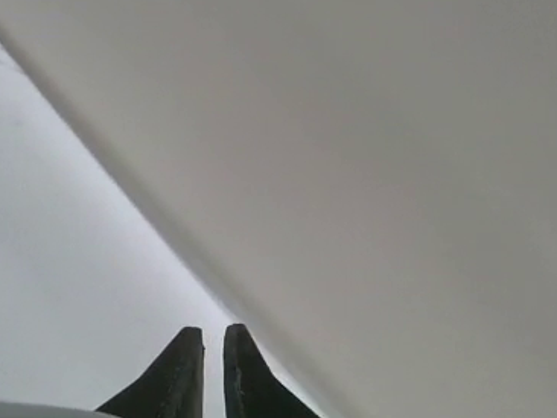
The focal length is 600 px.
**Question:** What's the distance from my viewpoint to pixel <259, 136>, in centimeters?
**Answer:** 52.9 cm.

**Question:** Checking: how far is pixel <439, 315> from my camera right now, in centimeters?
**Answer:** 50.7 cm.

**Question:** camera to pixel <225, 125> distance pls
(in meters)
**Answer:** 0.545 m.

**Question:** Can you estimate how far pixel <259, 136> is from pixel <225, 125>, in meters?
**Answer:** 0.036 m.

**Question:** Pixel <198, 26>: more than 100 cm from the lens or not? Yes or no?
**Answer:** No.

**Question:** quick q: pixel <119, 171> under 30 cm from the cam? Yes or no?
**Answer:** No.

